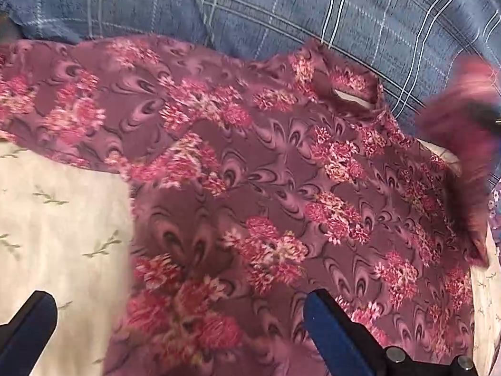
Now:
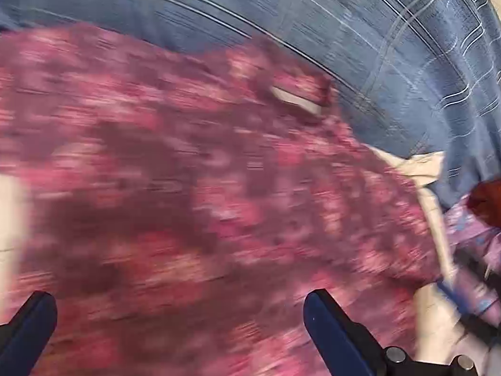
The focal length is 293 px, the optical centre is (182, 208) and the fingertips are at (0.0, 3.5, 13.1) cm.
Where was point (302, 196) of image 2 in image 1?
[368, 185]
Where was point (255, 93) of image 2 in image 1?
[315, 93]
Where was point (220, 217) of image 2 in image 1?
[306, 204]
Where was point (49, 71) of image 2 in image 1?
[139, 75]
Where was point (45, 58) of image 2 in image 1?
[132, 63]
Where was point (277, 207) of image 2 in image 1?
[350, 195]
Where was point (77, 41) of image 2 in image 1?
[154, 49]
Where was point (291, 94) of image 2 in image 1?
[345, 93]
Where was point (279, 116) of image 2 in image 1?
[339, 113]
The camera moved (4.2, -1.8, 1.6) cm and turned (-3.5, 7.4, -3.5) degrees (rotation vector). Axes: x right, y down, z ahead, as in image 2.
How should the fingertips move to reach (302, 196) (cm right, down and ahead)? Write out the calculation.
In image 1: (368, 185)
Lens distortion: too large to triangulate
Estimated depth ≈ 25.0 cm
Right of the camera ≈ 10.9 cm
Down from the camera ≈ -1.1 cm
Offset = (right, down, depth) - fingertips = (10.9, -1.1, 25.0) - (0.0, 3.5, 13.1) = (10.9, -4.6, 11.9) cm
Between the fingers? no
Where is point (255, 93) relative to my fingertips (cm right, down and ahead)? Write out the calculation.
In image 1: (315, 93)
Lens distortion: too large to triangulate
Estimated depth ≈ 25.9 cm
Right of the camera ≈ 6.9 cm
Down from the camera ≈ -11.0 cm
Offset = (right, down, depth) - fingertips = (6.9, -11.0, 25.9) - (0.0, 3.5, 13.1) = (6.9, -14.5, 12.8) cm
Between the fingers? no
